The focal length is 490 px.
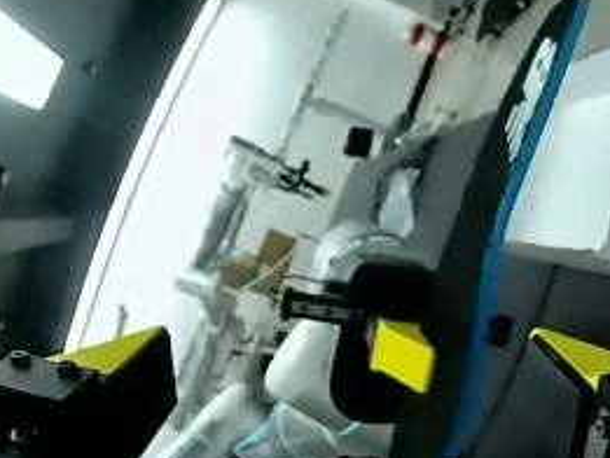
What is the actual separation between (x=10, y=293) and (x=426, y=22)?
5473 mm

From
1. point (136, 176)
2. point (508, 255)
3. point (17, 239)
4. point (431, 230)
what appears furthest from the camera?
point (136, 176)

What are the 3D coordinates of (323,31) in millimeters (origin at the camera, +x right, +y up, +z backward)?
(175, 2070, -4925)

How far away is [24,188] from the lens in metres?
4.222

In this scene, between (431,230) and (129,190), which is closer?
(431,230)

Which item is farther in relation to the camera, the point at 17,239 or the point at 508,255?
the point at 17,239

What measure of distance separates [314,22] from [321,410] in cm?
503.5

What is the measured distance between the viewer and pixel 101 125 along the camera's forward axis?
15.960 feet

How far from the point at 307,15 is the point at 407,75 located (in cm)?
126.4

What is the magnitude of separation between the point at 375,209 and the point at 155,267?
3808mm

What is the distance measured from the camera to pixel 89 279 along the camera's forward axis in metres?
4.795

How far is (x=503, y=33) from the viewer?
3.444 meters

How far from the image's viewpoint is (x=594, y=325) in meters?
0.553

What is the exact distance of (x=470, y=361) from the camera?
0.538 ft

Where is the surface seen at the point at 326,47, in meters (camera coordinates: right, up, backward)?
(0.168, 1.572, -4.113)

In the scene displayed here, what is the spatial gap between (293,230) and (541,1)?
10.070 ft

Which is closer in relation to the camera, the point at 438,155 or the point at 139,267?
the point at 438,155

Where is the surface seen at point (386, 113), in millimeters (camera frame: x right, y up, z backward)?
(850, 1207, -5035)

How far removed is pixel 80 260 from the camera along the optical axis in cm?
498.7

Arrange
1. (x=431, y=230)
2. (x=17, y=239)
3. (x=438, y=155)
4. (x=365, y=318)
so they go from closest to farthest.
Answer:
1. (x=365, y=318)
2. (x=431, y=230)
3. (x=438, y=155)
4. (x=17, y=239)

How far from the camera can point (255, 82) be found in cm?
494.1

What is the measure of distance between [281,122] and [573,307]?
457.1 centimetres

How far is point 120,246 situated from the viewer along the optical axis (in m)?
5.007
